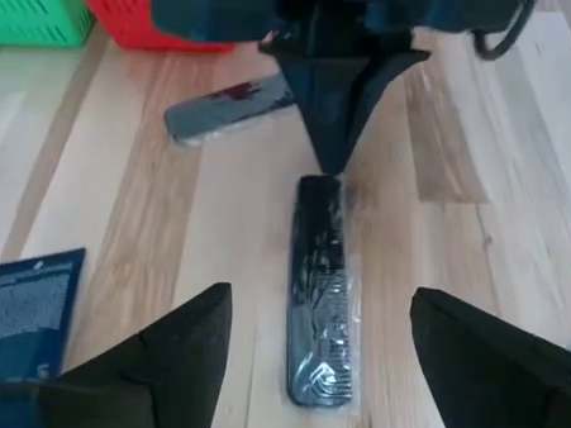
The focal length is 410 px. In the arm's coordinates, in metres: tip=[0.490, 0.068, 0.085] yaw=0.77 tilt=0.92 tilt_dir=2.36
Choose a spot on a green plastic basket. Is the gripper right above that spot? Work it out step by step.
Green plastic basket: pixel (31, 23)
Going straight down, the gripper lands at: (310, 377)
Offset right in the picture: about -0.190 m
Offset up in the picture: about 0.232 m
Picture right, in the arm's axes = (cos(yaw), sin(yaw)) = (cos(0.77), sin(0.77)) = (0.718, 0.696)
Picture up, in the arm's axes = (-sin(yaw), cos(yaw)) = (-0.696, 0.718)
Move = offset right * picture right + offset up * picture up = -0.190 * (0.718, 0.696) + 0.232 * (-0.696, 0.718) = (-0.298, 0.034) m
Goal = tip + move = (0.490, 0.068) + (-0.298, 0.034) = (0.192, 0.102) m
Length of the move = sqrt((-0.298)^2 + 0.034^2) = 0.300 m
Lined up (within 0.02 m)? 0.300 >= 0.02, so no
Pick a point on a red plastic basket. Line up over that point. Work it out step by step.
Red plastic basket: pixel (139, 37)
Going straight down, the gripper lands at: (310, 377)
Offset right in the picture: about -0.115 m
Offset up in the picture: about 0.230 m
Picture right, in the arm's axes = (cos(yaw), sin(yaw)) = (cos(0.77), sin(0.77)) = (0.718, 0.696)
Picture up, in the arm's axes = (-sin(yaw), cos(yaw)) = (-0.696, 0.718)
Move = offset right * picture right + offset up * picture up = -0.115 * (0.718, 0.696) + 0.230 * (-0.696, 0.718) = (-0.243, 0.085) m
Goal = tip + move = (0.490, 0.068) + (-0.243, 0.085) = (0.247, 0.153) m
Length of the move = sqrt((-0.243)^2 + 0.085^2) = 0.257 m
Already lined up (within 0.02 m)? 0.257 >= 0.02, so no
